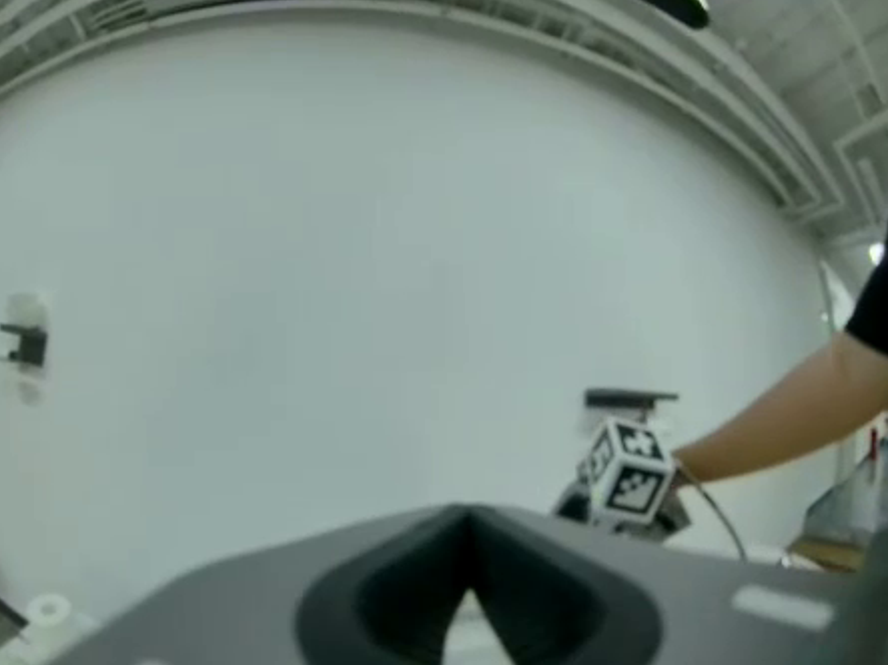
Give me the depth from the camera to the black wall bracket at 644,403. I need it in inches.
31.9 inches

